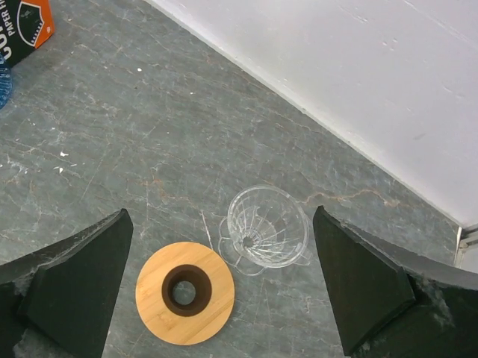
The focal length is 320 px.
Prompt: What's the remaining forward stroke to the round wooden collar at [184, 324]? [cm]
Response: 2.4 cm

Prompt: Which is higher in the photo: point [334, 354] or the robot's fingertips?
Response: the robot's fingertips

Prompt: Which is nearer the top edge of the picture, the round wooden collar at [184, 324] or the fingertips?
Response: the fingertips

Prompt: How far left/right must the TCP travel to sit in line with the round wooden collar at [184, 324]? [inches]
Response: left: 1.8 in

